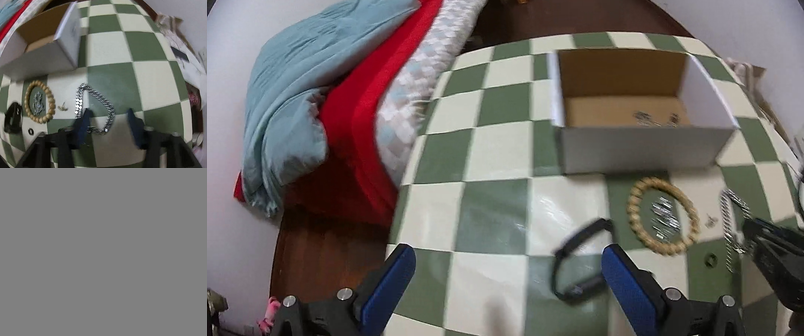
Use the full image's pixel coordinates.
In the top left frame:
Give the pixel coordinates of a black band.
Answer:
(12,117)

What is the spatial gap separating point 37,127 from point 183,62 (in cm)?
65.9

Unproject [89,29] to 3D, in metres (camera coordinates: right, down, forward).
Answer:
(-0.032, -0.118, 0.182)

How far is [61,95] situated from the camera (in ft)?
0.453

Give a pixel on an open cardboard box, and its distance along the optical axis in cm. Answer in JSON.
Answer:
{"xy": [36, 60], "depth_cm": 10.7}

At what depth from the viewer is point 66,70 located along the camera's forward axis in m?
0.148

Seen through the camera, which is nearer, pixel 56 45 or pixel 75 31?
pixel 56 45

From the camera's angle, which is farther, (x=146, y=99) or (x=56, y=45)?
(x=146, y=99)

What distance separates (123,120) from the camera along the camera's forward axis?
0.397 feet

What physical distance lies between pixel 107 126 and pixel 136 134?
52mm

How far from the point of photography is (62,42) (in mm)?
92

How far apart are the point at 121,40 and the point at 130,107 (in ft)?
0.405

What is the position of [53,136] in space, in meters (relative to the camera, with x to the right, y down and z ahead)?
(-0.047, 0.048, 0.069)

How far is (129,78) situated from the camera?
14.0 centimetres

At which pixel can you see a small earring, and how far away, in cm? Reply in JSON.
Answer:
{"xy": [62, 107], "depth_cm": 13.1}

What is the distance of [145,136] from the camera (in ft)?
0.225

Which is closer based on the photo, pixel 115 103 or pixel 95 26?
pixel 115 103

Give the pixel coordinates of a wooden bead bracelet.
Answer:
(39, 100)

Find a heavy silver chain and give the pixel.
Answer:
(93, 104)

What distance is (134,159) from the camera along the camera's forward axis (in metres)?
0.099

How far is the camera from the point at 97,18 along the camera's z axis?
0.642 feet

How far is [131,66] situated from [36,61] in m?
0.148

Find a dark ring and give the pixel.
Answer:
(31,130)
